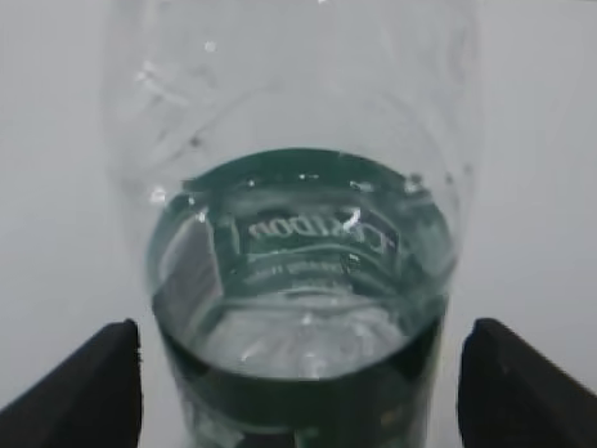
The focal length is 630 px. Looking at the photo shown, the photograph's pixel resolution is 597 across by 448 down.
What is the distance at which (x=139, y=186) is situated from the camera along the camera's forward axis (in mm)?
246

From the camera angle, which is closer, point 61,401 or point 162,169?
point 61,401

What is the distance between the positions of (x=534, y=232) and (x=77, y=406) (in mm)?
178

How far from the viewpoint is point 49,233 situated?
22.9 cm

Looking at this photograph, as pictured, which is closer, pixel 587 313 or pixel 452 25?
pixel 587 313

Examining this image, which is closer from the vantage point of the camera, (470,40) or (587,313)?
(587,313)

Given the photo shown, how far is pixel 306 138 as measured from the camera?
0.273m

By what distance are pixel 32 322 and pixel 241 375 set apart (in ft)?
0.412

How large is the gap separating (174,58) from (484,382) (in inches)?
9.99

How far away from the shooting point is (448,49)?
1.062 ft

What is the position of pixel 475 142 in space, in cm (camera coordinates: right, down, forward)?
(7.4, -3.4, 26.5)

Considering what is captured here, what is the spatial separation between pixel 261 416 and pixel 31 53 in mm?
279

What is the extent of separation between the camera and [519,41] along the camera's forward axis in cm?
32.9

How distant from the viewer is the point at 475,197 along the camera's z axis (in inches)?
9.41

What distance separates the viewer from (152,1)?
1.186 ft

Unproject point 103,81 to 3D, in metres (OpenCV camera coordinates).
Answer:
(-0.093, -0.068, 0.303)

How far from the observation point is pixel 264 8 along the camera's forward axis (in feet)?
1.153

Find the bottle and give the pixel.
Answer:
(299,310)
